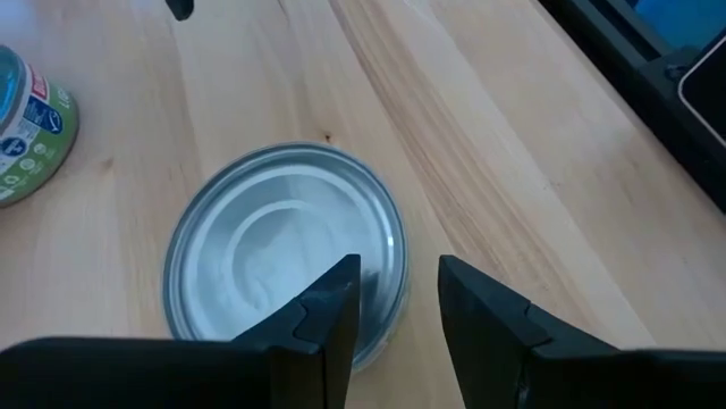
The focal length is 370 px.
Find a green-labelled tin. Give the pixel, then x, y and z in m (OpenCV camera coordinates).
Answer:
(41, 136), at (-0.166, -0.037, 0.186)

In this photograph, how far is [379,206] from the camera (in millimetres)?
118

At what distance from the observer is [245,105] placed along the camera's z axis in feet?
0.616

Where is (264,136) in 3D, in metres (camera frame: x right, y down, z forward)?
(-0.049, -0.035, 0.178)

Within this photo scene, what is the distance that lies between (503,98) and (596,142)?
42 mm

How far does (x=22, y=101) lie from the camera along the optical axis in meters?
0.179

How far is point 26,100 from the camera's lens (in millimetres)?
181

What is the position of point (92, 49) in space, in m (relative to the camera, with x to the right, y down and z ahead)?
(-0.172, -0.100, 0.229)

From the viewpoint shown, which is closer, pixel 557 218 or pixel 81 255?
pixel 557 218

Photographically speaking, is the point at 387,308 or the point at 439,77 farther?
the point at 439,77

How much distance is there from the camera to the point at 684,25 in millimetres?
156

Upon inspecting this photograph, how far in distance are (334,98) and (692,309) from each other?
0.162 m

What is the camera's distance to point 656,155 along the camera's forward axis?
0.461ft

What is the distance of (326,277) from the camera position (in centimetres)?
8.5

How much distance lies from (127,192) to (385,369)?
0.151 m

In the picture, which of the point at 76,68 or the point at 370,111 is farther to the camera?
the point at 76,68

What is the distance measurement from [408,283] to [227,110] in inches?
5.02

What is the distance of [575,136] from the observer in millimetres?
149
